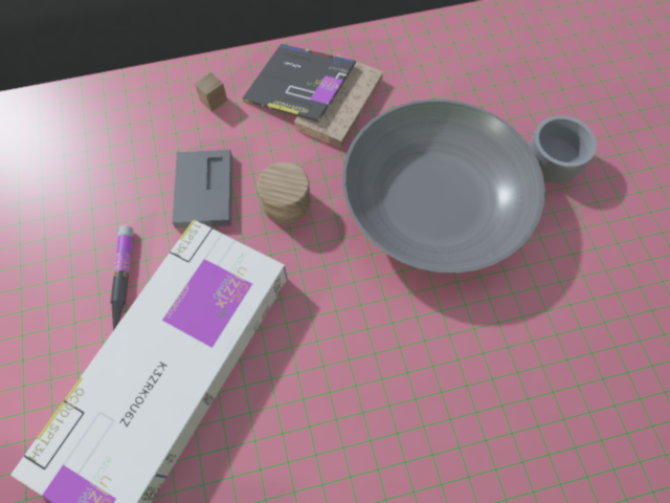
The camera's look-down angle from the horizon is 66 deg.
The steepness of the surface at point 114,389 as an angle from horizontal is 0 deg.
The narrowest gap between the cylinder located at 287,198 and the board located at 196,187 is 3 cm.
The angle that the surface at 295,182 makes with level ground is 0 deg.
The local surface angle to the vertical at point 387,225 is 60 deg.
